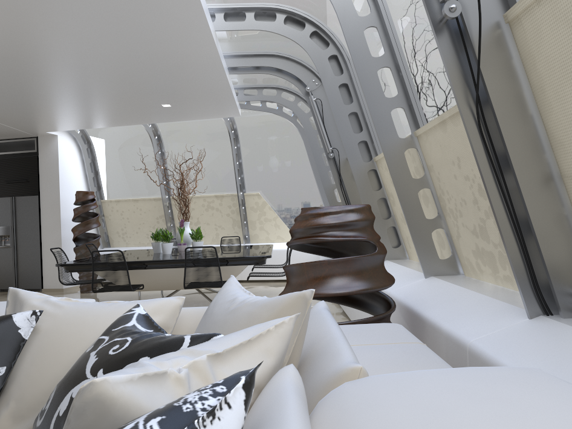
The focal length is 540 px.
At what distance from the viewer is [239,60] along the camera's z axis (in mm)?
6699

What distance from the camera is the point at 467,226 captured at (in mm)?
3282

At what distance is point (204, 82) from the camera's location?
6.65 meters

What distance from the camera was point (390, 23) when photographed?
365 centimetres

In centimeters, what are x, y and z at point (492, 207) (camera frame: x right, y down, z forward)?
(84, -3, 217)

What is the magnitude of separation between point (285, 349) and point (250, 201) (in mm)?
9310

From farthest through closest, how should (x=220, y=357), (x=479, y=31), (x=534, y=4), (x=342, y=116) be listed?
(x=342, y=116)
(x=479, y=31)
(x=534, y=4)
(x=220, y=357)

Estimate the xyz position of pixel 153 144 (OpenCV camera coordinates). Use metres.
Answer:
(-2.52, -1.34, 10.25)

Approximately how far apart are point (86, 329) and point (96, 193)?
33.0 ft

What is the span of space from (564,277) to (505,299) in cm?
53

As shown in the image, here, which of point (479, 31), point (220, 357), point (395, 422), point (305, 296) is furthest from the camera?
point (479, 31)

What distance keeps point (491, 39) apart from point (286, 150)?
8.04m

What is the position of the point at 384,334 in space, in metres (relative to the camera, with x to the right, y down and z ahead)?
(0.40, 0.49, 2.17)

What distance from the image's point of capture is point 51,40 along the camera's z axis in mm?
4998

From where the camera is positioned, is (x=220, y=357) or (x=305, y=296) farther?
(x=305, y=296)

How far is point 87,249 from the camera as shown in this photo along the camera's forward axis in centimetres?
953

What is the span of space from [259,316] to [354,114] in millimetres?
4169

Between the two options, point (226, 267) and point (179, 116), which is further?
point (179, 116)

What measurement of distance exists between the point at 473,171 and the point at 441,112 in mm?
537

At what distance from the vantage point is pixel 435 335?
8.61ft

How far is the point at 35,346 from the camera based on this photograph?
5.40 feet

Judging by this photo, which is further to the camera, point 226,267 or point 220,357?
point 226,267

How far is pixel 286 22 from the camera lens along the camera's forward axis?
533 centimetres
